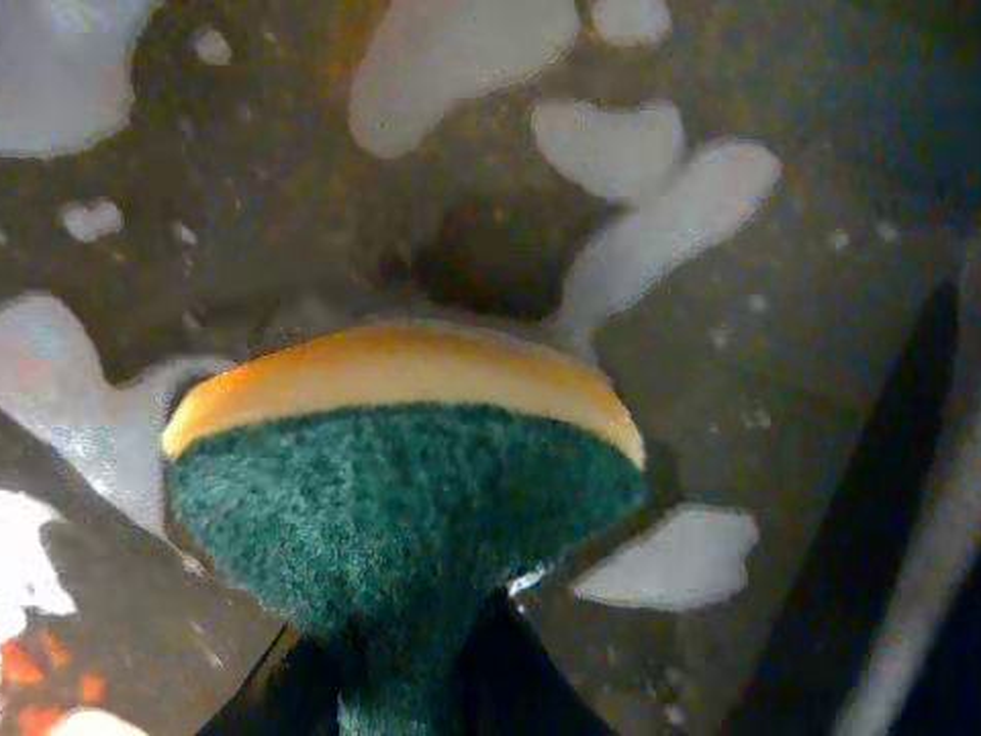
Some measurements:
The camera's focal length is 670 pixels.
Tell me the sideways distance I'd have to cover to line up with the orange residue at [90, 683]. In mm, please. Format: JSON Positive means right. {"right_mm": -51}
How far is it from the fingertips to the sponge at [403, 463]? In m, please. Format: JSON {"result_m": 0.031}
